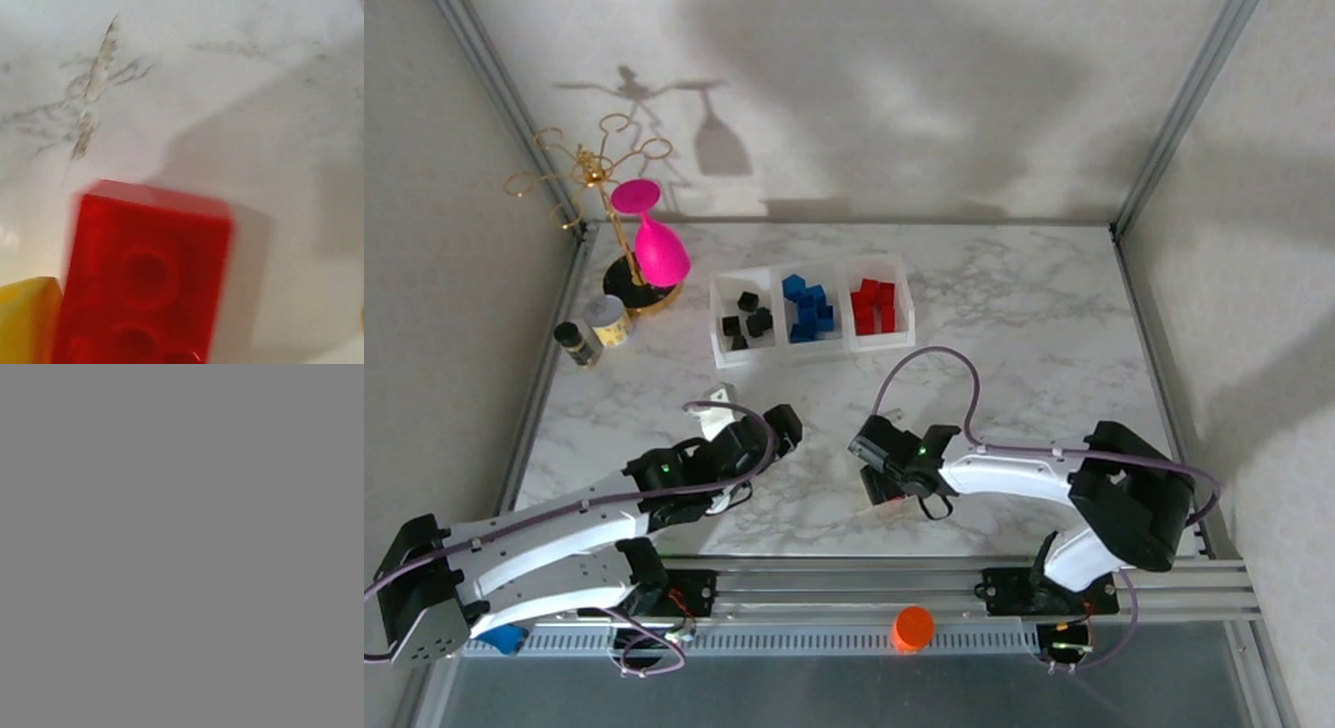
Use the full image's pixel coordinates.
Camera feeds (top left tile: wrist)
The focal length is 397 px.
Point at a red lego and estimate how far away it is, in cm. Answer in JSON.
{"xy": [141, 291], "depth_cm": 8.1}
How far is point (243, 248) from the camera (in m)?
0.10
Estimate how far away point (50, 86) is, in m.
0.10
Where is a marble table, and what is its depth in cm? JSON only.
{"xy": [292, 54], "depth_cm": 9.8}
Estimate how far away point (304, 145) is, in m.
0.10
